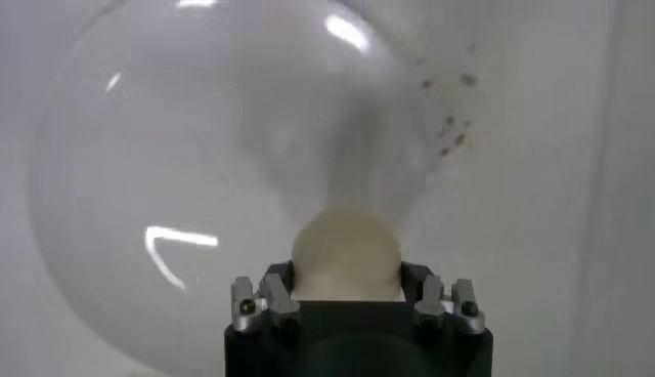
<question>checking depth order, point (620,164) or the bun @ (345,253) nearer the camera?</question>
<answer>The bun @ (345,253).</answer>
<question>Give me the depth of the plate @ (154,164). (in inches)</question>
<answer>10.8 inches.</answer>
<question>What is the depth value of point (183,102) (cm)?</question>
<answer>27.4 centimetres.</answer>
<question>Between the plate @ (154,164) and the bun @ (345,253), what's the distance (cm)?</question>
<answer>17.4 centimetres.</answer>
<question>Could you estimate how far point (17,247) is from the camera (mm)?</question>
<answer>267 millimetres.</answer>
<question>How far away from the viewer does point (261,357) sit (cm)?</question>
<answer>13.0 centimetres.</answer>
